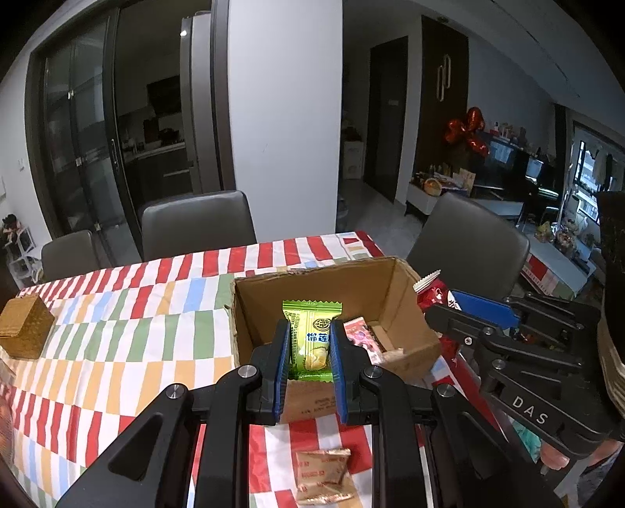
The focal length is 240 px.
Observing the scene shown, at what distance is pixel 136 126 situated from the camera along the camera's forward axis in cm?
235.5

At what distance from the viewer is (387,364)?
0.20 metres

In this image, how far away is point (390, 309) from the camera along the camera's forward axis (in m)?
0.37

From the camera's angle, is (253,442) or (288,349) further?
(253,442)

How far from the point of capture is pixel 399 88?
6.634ft

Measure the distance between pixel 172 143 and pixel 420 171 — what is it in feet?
10.45

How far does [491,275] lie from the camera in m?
0.56

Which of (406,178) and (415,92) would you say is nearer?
(415,92)

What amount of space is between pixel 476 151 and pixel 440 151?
1.344 ft

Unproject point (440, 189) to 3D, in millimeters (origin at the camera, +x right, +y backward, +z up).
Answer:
(1235, -1954, 720)

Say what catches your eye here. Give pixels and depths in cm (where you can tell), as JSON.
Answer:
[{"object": "red packet", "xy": [429, 290], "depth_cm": 14.5}, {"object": "open cardboard box", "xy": [375, 281], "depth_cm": 34.5}, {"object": "woven box", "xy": [26, 326]}, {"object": "pink packet", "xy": [360, 338], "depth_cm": 33.6}, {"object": "green snack packet", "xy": [311, 324], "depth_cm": 11.9}, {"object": "brown packet", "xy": [322, 474]}]

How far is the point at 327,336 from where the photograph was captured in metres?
0.12

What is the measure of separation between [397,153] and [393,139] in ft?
0.66

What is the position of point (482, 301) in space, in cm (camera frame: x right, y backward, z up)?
(11.7, -13.1, -2.4)

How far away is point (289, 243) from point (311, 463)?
520 mm

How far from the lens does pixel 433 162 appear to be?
215.8 centimetres

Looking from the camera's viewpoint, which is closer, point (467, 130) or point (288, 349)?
point (288, 349)

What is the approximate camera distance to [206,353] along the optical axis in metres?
0.36
